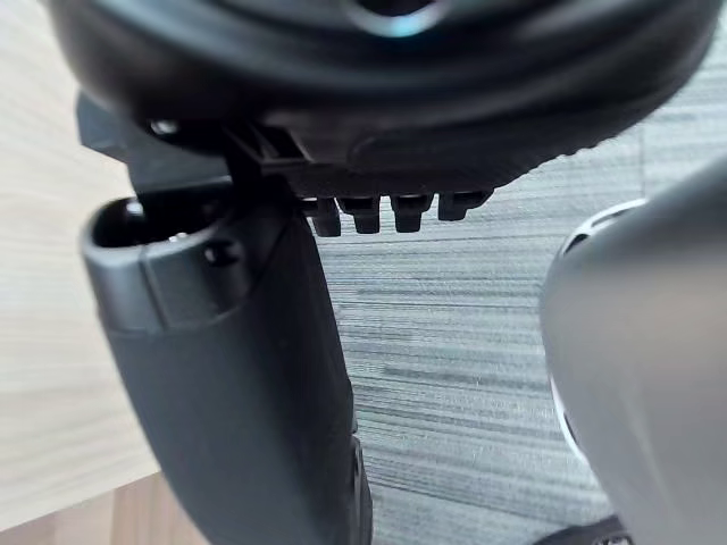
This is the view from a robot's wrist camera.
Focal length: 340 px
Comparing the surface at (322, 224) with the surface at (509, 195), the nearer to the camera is the surface at (322, 224).
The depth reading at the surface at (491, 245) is 577 millimeters.
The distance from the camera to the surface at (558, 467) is 504 millimeters.
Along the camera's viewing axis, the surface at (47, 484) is 301 millimeters out.
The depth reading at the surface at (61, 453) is 315 millimeters.
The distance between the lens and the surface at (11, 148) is 282 millimeters.
